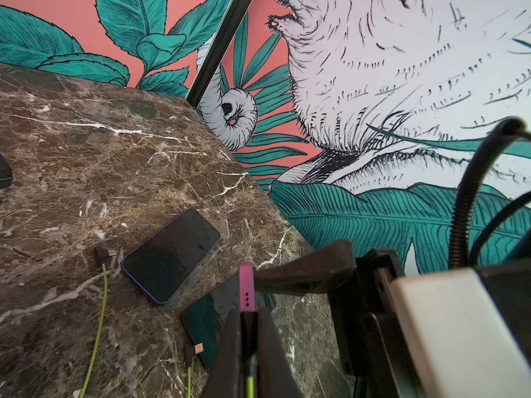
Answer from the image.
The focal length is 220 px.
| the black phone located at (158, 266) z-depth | 28.1 cm |
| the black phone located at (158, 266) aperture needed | 7.1 cm |
